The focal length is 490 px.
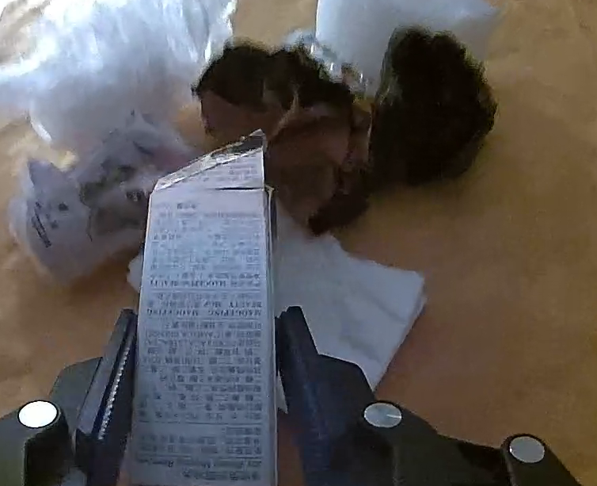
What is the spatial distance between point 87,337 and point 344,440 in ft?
0.372

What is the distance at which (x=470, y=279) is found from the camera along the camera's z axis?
6.80 inches

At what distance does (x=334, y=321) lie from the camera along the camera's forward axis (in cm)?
15.2

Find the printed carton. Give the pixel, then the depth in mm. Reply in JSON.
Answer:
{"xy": [208, 319], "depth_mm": 104}

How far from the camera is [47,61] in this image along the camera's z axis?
0.553ft

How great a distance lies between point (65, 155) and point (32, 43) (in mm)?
142

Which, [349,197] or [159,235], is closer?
[159,235]

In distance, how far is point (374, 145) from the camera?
0.189m

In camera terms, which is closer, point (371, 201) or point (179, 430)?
point (179, 430)

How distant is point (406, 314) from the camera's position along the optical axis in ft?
0.499

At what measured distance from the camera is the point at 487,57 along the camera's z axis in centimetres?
26.1

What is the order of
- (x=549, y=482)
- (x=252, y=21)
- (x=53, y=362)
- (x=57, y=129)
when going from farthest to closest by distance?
(x=252, y=21) → (x=57, y=129) → (x=53, y=362) → (x=549, y=482)

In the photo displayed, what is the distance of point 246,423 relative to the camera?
93mm

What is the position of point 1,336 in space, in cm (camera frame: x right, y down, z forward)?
(-10.8, 3.7, 15.4)

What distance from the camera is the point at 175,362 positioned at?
99 millimetres

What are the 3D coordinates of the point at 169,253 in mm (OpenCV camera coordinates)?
(-30, 3, 113)

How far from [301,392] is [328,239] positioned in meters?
0.087

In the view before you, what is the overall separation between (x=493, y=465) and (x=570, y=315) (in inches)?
4.35
